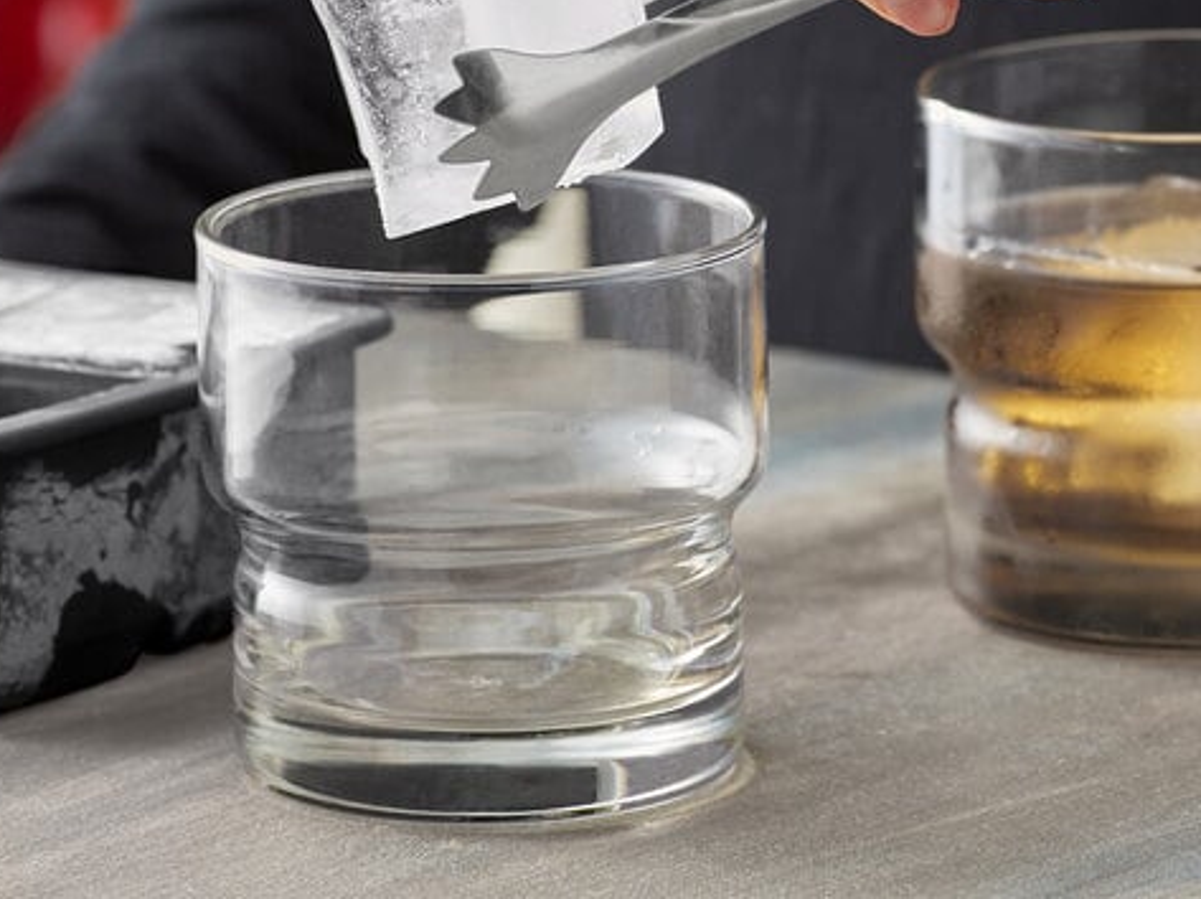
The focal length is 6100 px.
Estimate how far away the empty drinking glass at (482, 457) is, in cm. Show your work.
Opposite edges: (599, 175), (599, 815)
Actual size: about 9.5 cm
Size in the image = 815 - 175 = 640 px
Depth = focal length * actual size / size in the image = 6100 * 9.5 / 640 = 90.5 cm
